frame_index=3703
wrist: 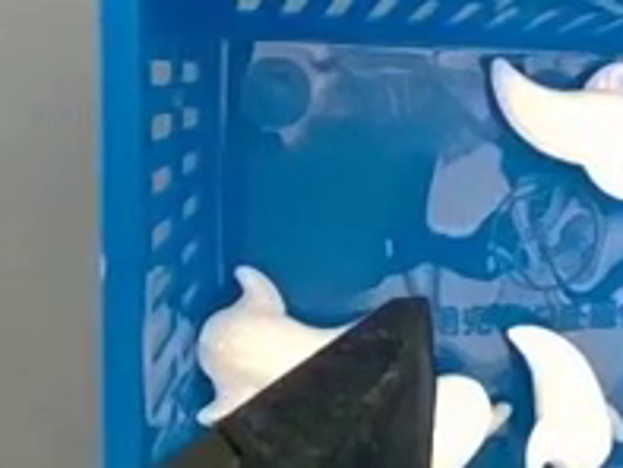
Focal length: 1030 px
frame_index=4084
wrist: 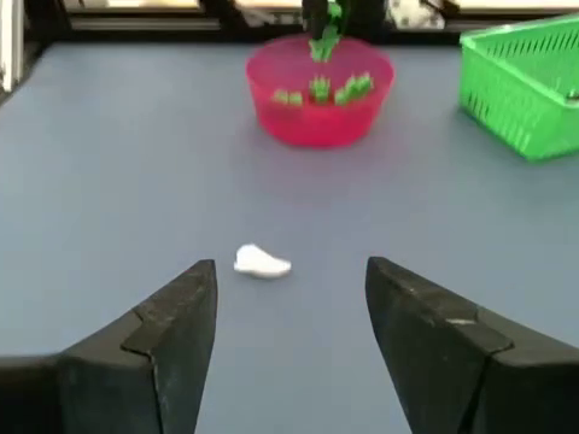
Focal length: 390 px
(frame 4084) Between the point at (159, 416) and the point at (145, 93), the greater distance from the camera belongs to the point at (145, 93).
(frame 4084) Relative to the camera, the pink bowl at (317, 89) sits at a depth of 35 cm.
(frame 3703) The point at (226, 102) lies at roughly 18 cm from the camera.
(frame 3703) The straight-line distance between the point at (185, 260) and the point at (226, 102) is 3 cm.
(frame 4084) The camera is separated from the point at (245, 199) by 28 cm.
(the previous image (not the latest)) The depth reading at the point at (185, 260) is 16 cm.
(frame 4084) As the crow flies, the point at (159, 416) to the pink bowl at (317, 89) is 33 cm.
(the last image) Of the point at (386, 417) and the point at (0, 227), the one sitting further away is the point at (0, 227).
